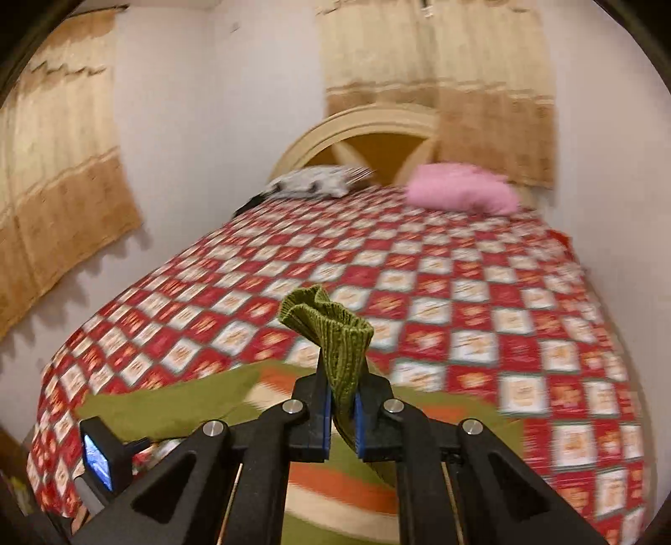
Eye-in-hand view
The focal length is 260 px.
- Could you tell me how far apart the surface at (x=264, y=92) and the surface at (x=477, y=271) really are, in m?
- 1.946 meters
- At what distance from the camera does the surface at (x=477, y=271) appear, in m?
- 0.621 meters
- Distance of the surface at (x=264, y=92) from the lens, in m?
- 1.503 meters
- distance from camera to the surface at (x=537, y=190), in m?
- 1.165 meters
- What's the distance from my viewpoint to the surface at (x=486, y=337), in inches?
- 16.8 inches
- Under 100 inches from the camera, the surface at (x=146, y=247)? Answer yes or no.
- Yes
